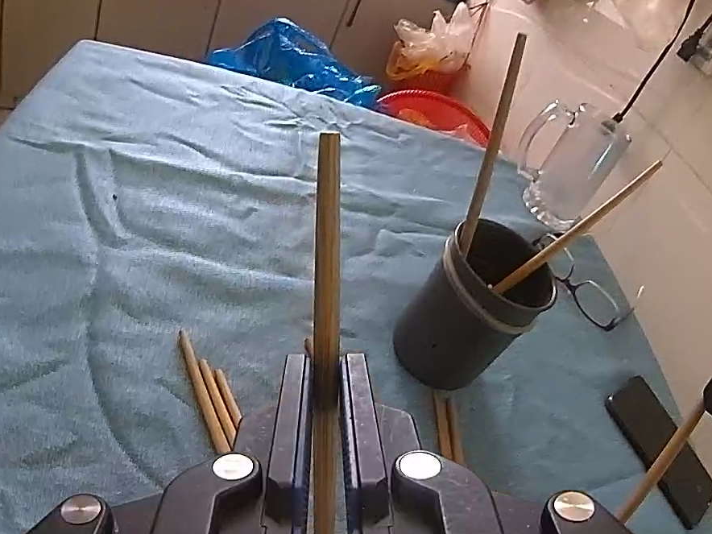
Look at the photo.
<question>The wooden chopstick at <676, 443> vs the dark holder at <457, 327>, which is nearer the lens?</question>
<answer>the wooden chopstick</answer>
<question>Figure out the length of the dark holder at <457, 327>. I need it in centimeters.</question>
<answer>12.6 cm</answer>
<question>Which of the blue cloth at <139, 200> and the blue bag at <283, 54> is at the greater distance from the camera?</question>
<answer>the blue bag</answer>
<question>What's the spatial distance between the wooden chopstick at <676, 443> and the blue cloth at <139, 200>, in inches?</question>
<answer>15.1 in</answer>
